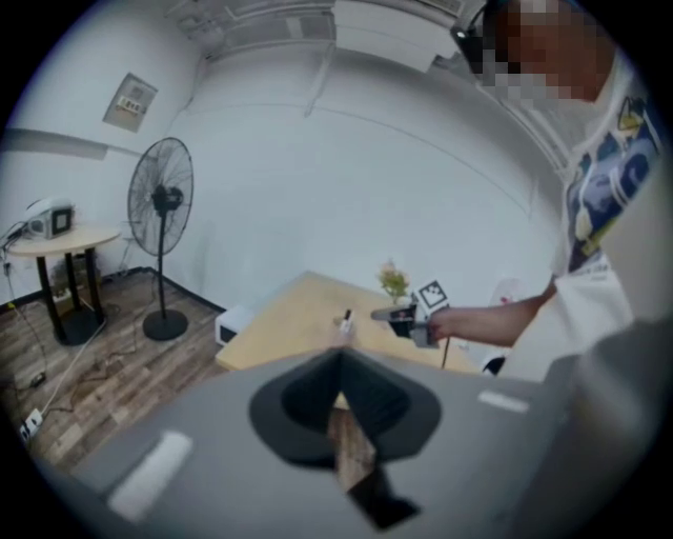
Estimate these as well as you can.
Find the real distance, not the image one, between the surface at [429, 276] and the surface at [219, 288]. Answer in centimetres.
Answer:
200.5
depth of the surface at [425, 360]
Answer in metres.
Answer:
0.529
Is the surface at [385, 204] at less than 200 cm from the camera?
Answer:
yep
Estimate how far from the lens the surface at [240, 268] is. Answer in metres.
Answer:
1.324
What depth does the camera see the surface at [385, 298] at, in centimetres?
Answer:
119.5
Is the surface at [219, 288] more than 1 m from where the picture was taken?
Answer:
yep
